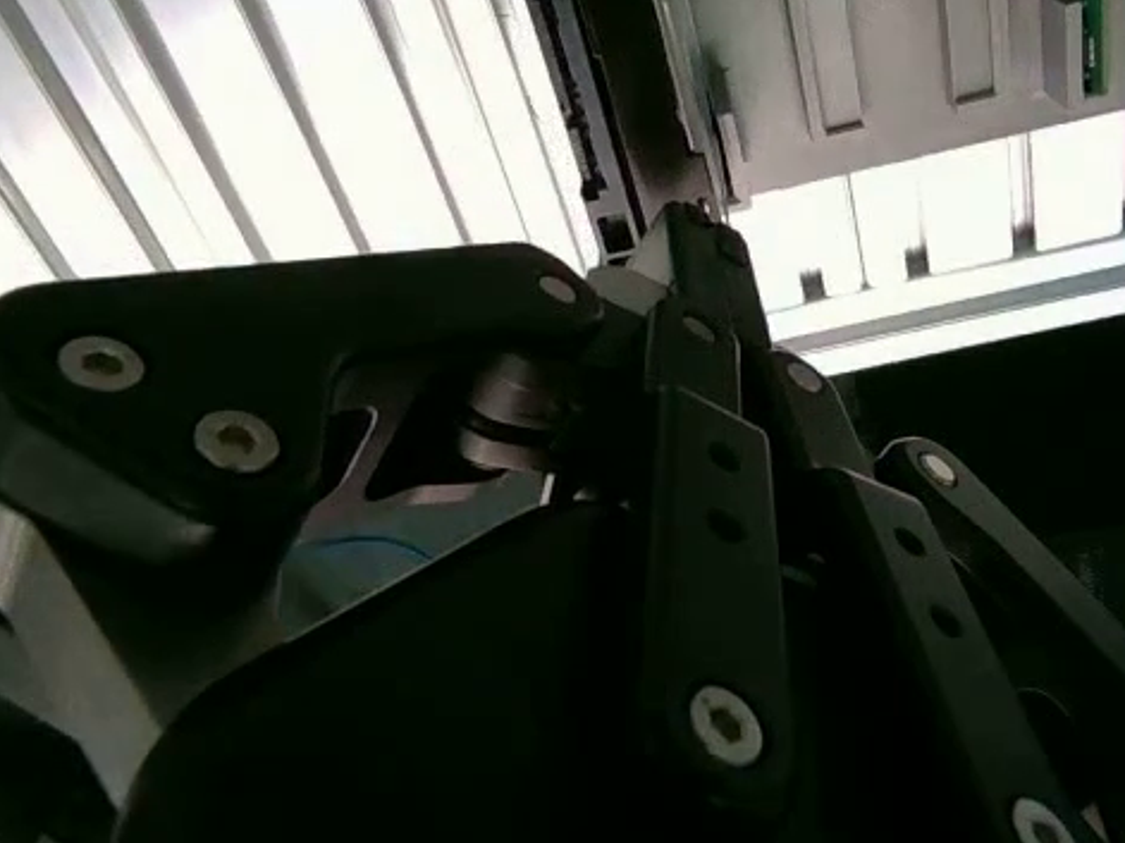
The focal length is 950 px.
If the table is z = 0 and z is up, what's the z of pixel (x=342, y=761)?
about 28.1 cm
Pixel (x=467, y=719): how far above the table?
about 27.5 cm
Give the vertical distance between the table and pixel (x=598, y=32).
about 15.5 cm
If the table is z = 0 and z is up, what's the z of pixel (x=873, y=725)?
about 26.7 cm
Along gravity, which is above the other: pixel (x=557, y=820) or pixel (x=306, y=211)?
pixel (x=557, y=820)
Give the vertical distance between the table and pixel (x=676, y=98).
about 15.4 cm
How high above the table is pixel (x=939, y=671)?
about 26.6 cm
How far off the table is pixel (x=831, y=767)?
about 27.2 cm
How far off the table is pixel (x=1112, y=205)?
about 0.0 cm
